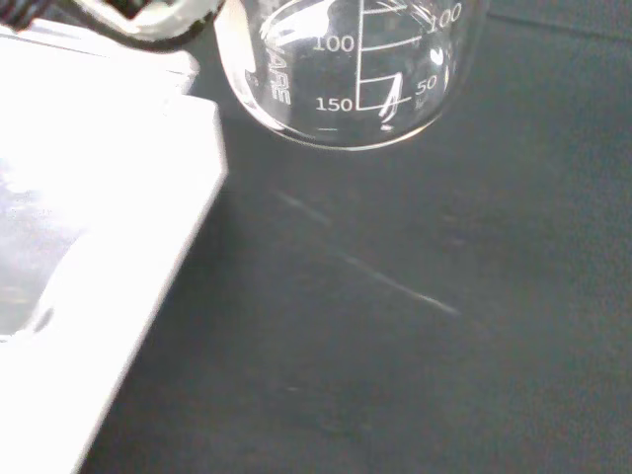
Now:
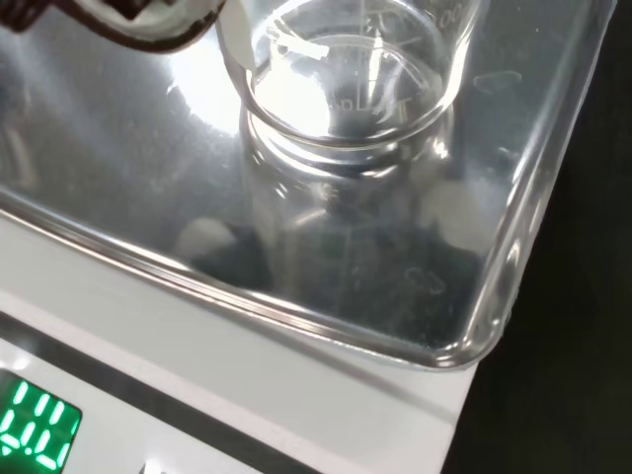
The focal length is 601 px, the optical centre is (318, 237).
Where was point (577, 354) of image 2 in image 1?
[213, 351]
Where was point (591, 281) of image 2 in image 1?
[231, 299]
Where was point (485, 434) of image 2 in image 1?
[135, 418]
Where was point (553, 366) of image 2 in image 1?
[194, 362]
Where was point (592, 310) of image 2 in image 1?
[229, 319]
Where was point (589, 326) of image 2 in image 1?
[225, 330]
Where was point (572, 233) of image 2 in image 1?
[223, 266]
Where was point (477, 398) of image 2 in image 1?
[133, 393]
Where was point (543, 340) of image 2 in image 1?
[190, 344]
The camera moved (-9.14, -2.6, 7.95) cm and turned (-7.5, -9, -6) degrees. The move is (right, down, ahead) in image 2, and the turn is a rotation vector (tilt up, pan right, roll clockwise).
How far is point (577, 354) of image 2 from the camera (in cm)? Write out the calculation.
Match in image 1: (213, 351)
Lens distortion: small
With the camera's turn undone = (213, 351) rotated by (7.5, 9, 6) degrees = (302, 264)
Shift in x = 302 - 577 = -275 px
Pixels from centre = 302 - 318 = -16 px
Depth = (focal length · move right - pixels from centre · move ahead) / shift = (601 · (-9.14) - (-16) · 7.95) / (-275) = (-5493.14 - (-127.2)) / (-275) = -5365.94 / (-275) = 19.5 cm
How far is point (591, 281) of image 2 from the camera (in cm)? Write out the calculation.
Match in image 1: (231, 299)
Lens distortion: small
With the camera's turn undone = (231, 299) rotated by (7.5, 9, 6) degrees = (324, 215)
Shift in x = 324 - 591 = -267 px
Pixels from centre = 324 - 318 = 6 px
Depth = (focal length · move right - pixels from centre · move ahead) / shift = (601 · (-9.14) - 6 · 7.95) / (-267) = (-5493.14 - 47.7) / (-267) = -5540.84 / (-267) = 20.8 cm
